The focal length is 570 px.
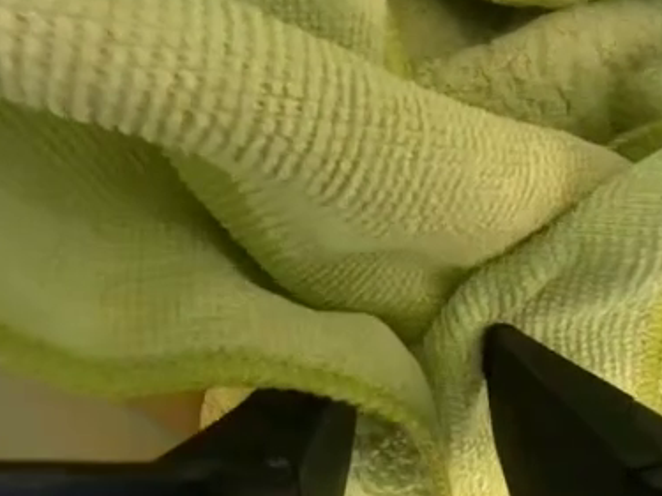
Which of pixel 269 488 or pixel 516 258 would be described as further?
pixel 516 258

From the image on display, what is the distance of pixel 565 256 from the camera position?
95 mm

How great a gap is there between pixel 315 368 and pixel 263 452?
0.018m

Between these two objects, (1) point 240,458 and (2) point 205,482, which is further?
(1) point 240,458

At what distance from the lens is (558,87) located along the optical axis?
10.6 centimetres

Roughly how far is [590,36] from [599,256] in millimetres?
41

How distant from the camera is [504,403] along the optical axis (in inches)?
3.59

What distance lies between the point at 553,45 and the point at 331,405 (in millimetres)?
76

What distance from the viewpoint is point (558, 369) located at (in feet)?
0.268

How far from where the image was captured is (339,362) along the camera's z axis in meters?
0.079

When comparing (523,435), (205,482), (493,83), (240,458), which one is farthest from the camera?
(493,83)

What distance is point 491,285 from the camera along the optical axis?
0.097m

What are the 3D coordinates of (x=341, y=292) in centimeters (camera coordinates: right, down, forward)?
(0.2, 0.7, 9.2)

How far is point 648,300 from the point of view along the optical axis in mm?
95

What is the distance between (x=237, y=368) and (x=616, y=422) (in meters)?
0.047

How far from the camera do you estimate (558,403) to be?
0.235 feet

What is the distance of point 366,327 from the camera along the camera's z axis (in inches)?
3.49

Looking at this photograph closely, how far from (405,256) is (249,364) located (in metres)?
0.030

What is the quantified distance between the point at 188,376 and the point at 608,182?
0.075m

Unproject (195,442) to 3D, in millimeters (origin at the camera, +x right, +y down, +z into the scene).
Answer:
(-15, 22, 64)

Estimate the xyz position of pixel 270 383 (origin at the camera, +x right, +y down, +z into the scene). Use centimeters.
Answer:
(-0.8, 1.8, 7.6)

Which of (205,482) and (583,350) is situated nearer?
(205,482)

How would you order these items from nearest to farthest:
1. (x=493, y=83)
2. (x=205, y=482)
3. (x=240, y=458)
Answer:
(x=205, y=482) < (x=240, y=458) < (x=493, y=83)
